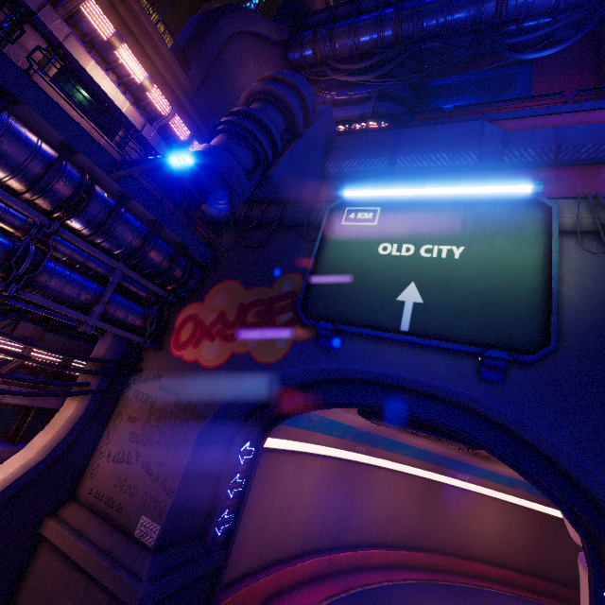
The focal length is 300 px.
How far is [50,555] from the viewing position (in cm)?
1065

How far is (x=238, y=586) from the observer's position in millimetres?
15320

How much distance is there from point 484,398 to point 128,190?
13096 millimetres

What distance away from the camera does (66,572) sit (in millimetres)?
10188

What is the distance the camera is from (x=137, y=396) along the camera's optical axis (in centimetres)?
1285

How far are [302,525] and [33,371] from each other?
1854 cm

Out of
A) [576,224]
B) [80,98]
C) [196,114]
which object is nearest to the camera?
[576,224]

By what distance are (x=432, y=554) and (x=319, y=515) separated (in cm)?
1625

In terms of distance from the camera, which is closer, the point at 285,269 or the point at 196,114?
the point at 285,269

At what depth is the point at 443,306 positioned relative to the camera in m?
9.45

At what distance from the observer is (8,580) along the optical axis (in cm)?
1026

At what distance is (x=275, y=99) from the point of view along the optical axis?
13.7 m

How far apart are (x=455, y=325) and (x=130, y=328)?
1210 cm

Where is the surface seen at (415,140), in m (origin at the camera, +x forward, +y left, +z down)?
(15.55, -5.81, -8.34)

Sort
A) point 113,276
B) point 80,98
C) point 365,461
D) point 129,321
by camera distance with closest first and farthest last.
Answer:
point 113,276, point 129,321, point 80,98, point 365,461

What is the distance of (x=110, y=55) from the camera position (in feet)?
45.6

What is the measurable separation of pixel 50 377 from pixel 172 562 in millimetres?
9553

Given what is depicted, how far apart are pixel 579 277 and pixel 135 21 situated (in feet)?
79.2

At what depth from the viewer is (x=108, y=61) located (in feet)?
46.4

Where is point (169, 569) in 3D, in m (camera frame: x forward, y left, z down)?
(10.11, 4.44, 8.92)

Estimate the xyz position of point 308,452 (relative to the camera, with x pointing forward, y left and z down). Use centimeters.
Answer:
(2172, -44, 1076)

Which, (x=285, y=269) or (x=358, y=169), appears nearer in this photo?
(x=285, y=269)
